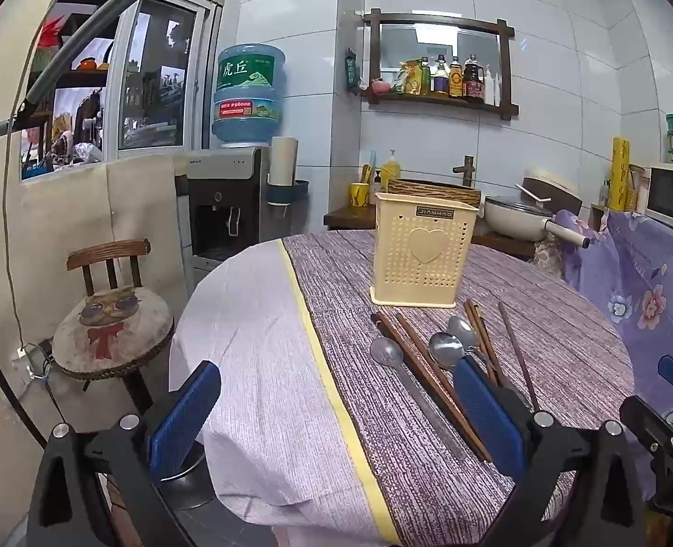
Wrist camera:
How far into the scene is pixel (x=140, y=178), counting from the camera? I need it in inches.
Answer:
30.1 in
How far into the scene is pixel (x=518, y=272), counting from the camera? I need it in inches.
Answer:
23.0 in
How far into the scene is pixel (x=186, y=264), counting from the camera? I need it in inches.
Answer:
41.5 in
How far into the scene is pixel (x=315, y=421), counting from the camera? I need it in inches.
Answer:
8.5 in
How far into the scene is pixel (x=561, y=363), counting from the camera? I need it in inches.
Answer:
10.8 in
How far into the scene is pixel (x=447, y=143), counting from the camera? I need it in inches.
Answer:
48.0 in
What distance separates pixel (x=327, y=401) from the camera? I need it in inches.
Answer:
9.4 in
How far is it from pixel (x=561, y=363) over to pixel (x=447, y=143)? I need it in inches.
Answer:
48.3 in
